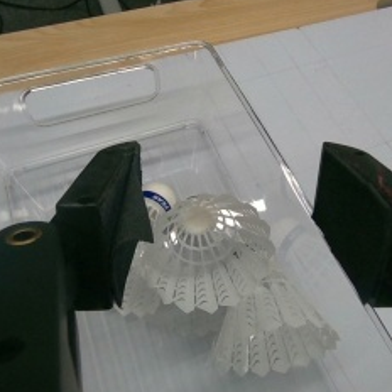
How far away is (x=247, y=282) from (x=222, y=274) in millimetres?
14

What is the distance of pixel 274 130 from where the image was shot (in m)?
0.297

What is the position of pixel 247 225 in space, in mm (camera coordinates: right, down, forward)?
(26, 15, 185)

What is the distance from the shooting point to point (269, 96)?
0.314 m

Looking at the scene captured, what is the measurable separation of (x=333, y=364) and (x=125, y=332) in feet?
0.411

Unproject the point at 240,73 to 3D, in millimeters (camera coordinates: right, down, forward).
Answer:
(40, -110, 326)

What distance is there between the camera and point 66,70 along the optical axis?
21.5 cm

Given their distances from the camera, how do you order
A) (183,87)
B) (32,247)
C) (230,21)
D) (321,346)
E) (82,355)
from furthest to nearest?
(230,21) → (183,87) → (82,355) → (321,346) → (32,247)

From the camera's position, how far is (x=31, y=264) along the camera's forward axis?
0.068 meters

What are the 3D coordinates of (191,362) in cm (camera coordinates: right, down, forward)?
(-0.2, 9.6, 21.3)

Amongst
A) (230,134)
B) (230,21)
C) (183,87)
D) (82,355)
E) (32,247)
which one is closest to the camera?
(32,247)

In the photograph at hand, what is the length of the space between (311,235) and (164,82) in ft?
0.584

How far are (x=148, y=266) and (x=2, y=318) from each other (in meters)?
0.139

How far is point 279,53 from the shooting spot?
341mm

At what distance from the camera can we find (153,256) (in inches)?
7.53

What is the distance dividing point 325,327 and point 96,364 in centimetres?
12.8

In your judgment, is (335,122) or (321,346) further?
(335,122)

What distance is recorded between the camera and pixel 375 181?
85 millimetres

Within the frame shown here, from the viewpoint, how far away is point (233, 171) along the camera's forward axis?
0.276 metres

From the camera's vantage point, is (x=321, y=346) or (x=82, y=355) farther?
(x=82, y=355)

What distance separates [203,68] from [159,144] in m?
0.066

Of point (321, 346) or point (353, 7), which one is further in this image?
point (353, 7)

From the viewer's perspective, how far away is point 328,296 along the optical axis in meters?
0.234
